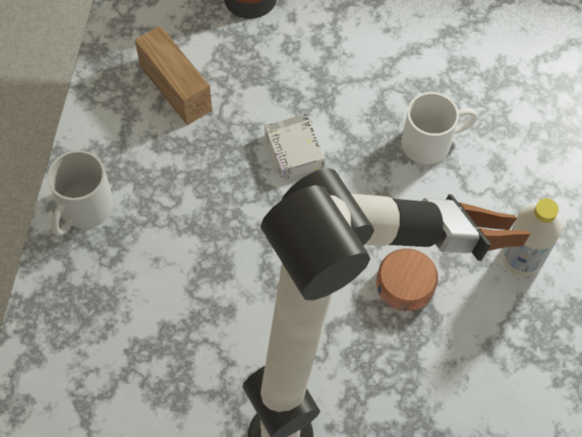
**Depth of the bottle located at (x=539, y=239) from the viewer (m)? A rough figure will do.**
The bottle located at (x=539, y=239) sits about 1.4 m away.

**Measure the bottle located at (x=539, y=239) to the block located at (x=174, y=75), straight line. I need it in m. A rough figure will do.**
Best guess: 0.6 m.

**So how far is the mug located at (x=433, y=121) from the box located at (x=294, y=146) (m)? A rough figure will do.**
It's about 0.2 m.

